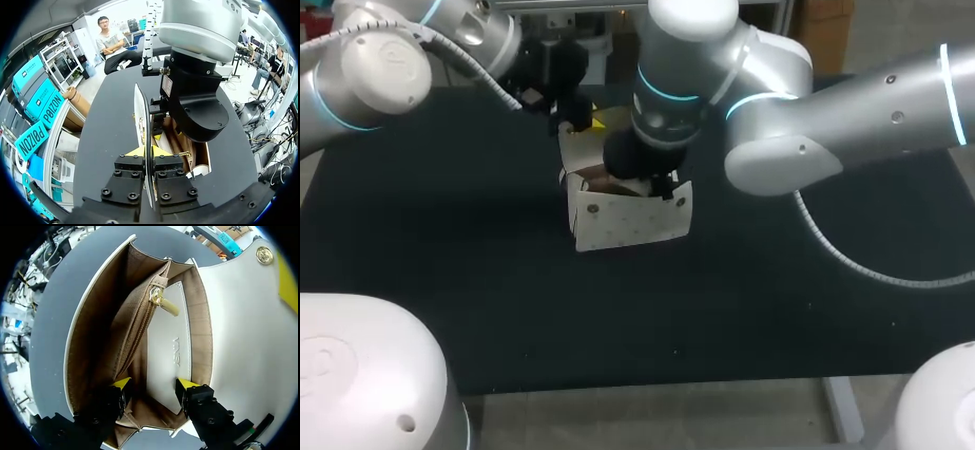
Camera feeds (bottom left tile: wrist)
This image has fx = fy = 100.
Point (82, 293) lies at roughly 14 cm from the camera.
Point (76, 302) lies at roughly 13 cm from the camera.
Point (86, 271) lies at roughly 13 cm from the camera.
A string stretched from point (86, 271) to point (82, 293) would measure 6 cm.
